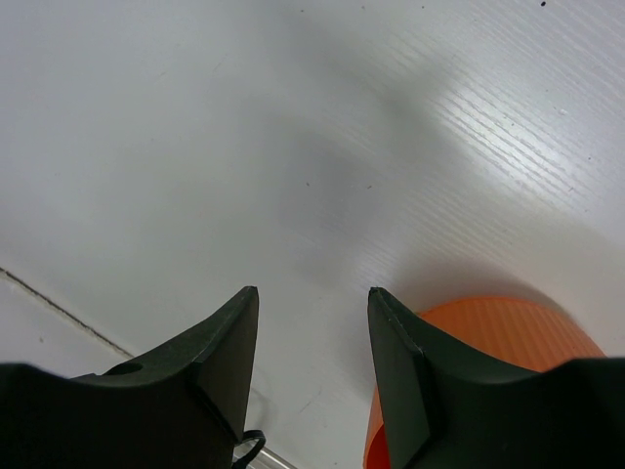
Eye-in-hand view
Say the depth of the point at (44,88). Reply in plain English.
Somewhere near 27.8 cm.

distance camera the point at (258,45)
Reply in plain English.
The camera is 23.4 cm from the point at (258,45).

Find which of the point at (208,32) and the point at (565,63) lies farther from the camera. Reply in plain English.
The point at (208,32) is the farther one.

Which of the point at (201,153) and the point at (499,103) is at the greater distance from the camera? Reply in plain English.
The point at (201,153), by depth.

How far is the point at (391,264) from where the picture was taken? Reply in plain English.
Roughly 26.3 cm.

